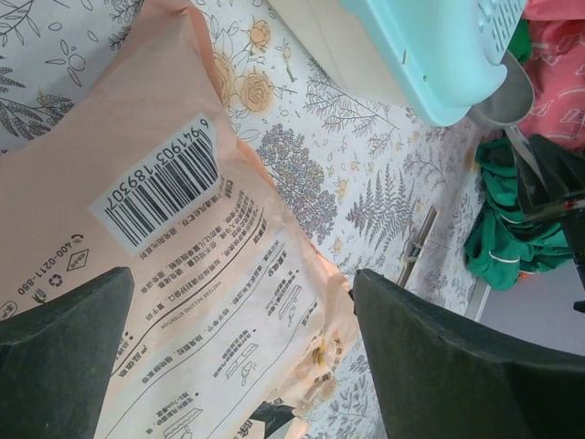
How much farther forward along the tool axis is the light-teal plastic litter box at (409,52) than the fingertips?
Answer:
Roughly 14.5 cm ahead of the tips.
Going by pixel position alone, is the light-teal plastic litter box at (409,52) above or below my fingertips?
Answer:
In the photo, the light-teal plastic litter box at (409,52) is above the fingertips.
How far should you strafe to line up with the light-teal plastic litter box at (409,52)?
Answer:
9.8 cm to the right.
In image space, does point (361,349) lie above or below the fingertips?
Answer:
Point (361,349) appears below the fingertips in the photo.
